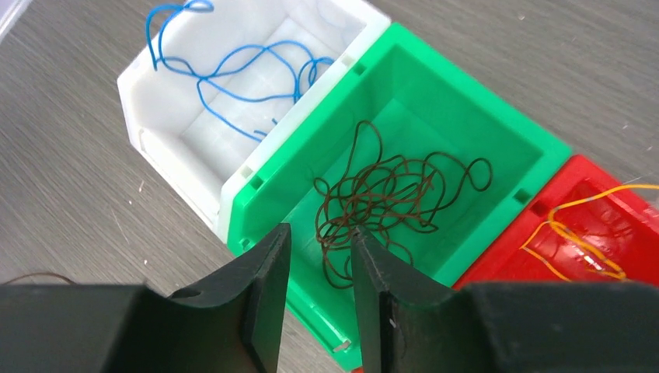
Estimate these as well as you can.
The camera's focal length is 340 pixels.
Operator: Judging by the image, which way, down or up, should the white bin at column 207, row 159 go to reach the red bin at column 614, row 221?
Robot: Down
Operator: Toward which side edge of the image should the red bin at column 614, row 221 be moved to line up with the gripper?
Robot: Left
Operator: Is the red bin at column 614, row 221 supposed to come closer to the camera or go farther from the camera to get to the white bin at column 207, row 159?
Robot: Farther
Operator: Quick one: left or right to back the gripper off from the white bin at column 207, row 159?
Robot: Right
